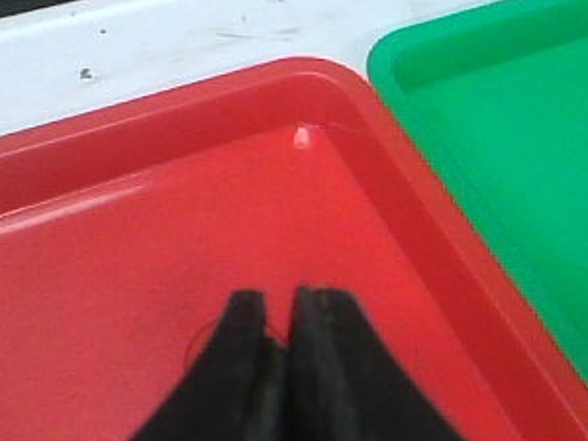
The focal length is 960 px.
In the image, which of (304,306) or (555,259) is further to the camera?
(555,259)

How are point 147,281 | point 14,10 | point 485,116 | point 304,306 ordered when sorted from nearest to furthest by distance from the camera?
point 304,306 < point 147,281 < point 485,116 < point 14,10

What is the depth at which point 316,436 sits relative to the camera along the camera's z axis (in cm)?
9.7

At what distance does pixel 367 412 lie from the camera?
8.9 centimetres

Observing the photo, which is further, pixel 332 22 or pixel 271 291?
pixel 332 22

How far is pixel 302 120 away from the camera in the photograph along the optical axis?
51.3cm

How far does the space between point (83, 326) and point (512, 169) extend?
235mm

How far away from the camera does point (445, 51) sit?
21.03 inches

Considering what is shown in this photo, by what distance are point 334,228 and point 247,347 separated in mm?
371

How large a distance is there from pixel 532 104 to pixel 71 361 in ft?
0.942

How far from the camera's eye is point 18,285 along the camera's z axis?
0.444 m

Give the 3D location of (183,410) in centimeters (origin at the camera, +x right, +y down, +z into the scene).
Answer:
(-1.0, 1.7, 9.1)

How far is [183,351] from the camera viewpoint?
0.430 meters

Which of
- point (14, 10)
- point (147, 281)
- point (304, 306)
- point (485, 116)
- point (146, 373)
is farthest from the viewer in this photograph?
point (14, 10)

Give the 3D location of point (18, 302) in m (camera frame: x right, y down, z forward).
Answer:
(-0.124, 0.037, 0.439)

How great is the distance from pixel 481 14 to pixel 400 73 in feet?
0.203

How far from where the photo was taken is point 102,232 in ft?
1.525

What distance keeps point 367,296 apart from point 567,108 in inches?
6.97

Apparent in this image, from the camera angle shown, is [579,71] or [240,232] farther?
[579,71]

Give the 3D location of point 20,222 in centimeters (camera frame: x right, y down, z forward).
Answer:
(-13.1, 0.1, 46.5)

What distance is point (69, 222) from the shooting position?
1.533ft

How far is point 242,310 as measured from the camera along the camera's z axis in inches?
4.62

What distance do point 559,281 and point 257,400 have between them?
39.3 centimetres
